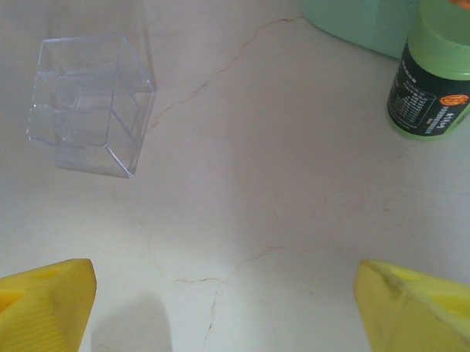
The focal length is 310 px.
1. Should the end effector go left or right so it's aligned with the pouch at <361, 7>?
Right
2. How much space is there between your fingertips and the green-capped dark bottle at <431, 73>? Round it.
14 cm
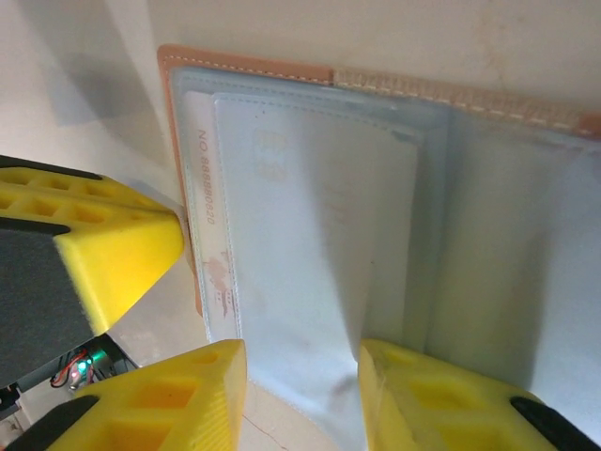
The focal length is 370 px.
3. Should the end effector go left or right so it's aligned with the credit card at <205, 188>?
Left
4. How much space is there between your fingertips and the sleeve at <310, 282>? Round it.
2 cm
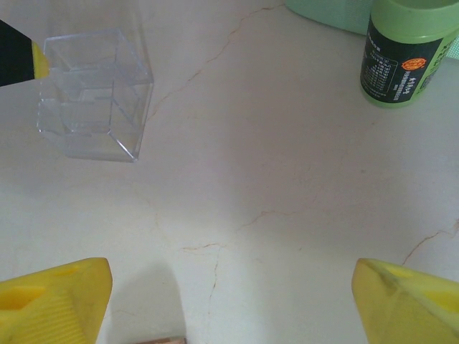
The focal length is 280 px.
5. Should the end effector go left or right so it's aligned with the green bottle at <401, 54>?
Right
